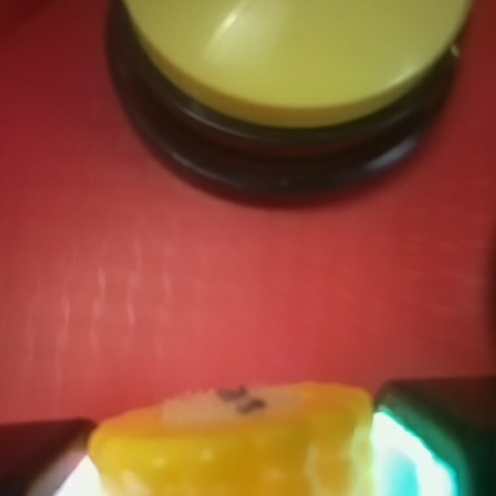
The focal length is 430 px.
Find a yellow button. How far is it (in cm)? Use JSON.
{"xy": [274, 50], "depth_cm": 7.9}
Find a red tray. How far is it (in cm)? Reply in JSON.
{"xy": [125, 289], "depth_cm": 10.9}
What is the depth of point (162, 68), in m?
0.086
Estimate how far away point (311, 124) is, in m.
0.087
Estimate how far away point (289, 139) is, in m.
0.089
